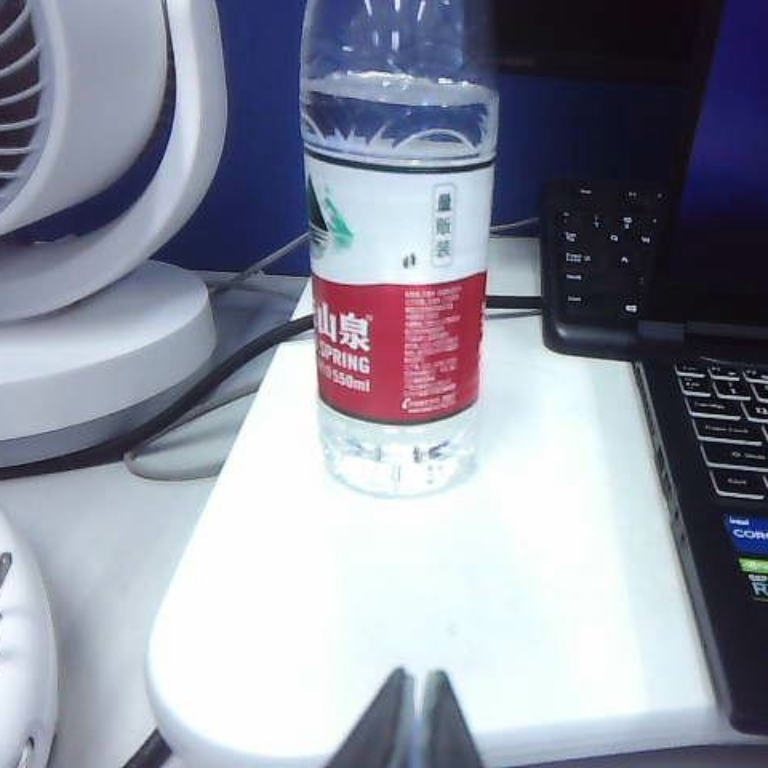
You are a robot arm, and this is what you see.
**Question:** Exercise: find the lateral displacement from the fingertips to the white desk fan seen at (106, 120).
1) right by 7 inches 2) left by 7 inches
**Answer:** 2) left by 7 inches

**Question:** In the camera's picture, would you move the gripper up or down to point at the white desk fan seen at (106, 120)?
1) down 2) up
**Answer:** 2) up

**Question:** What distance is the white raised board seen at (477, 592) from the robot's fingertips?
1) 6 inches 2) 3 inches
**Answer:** 1) 6 inches

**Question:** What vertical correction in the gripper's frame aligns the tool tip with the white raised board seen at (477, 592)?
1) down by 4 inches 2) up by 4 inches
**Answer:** 1) down by 4 inches

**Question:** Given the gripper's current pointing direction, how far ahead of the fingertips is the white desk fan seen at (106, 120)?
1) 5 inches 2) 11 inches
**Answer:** 2) 11 inches

